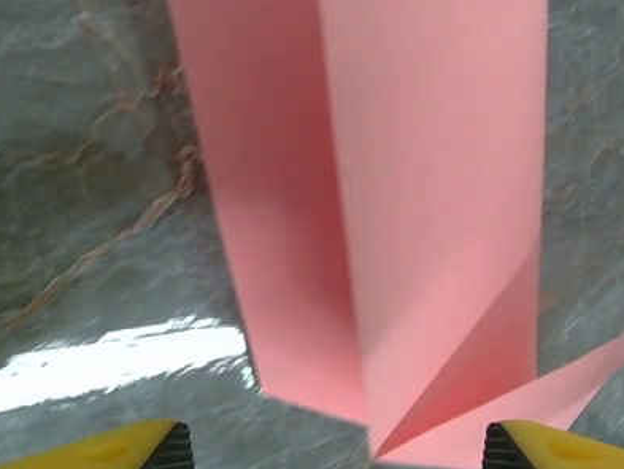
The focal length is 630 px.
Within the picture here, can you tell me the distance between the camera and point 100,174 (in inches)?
4.21

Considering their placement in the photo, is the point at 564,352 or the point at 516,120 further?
the point at 564,352

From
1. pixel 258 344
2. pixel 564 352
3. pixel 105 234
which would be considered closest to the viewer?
pixel 105 234

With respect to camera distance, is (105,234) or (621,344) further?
(621,344)

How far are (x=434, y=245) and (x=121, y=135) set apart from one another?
0.08 metres

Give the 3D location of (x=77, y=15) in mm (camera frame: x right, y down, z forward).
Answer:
(-37, -34, 98)

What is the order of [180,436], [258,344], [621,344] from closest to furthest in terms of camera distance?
[180,436] → [258,344] → [621,344]

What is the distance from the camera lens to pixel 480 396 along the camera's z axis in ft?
0.63

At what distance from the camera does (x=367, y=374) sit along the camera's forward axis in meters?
0.16

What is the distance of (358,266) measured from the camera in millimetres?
143

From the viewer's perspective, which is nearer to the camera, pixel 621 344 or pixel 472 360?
pixel 472 360

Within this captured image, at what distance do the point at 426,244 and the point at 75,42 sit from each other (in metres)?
0.09

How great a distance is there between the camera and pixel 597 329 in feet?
0.74

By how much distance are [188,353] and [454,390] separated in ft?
0.29

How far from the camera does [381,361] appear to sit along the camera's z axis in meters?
0.16

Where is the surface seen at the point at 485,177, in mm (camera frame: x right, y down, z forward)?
(45, -15, 162)

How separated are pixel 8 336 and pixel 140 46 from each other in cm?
5.3

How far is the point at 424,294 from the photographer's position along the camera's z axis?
16.1 centimetres

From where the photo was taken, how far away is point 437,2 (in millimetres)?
134

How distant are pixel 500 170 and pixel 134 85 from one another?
10.0 cm

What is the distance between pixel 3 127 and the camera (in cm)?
9.7

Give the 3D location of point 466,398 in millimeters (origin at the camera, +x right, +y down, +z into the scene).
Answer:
(46, 49, 187)

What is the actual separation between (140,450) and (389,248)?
8.3 cm
